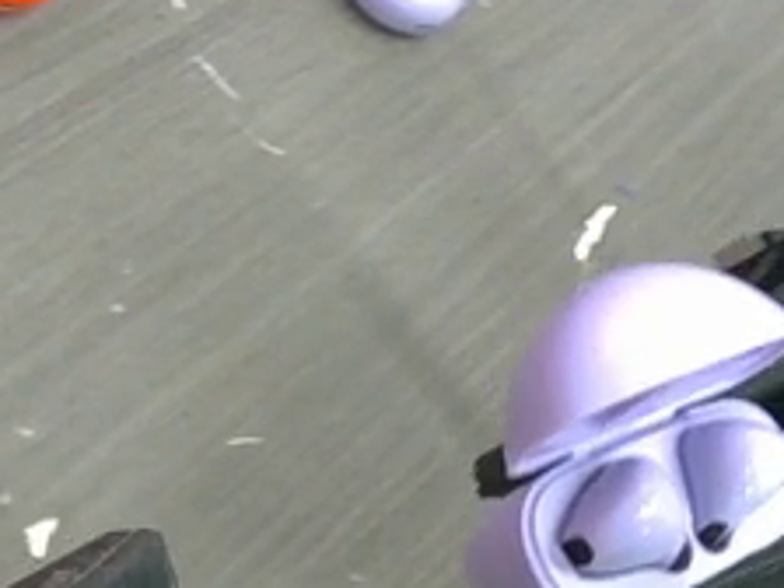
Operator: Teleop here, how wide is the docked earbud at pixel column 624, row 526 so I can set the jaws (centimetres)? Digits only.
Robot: 1.6
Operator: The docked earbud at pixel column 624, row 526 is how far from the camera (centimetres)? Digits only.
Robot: 16.3
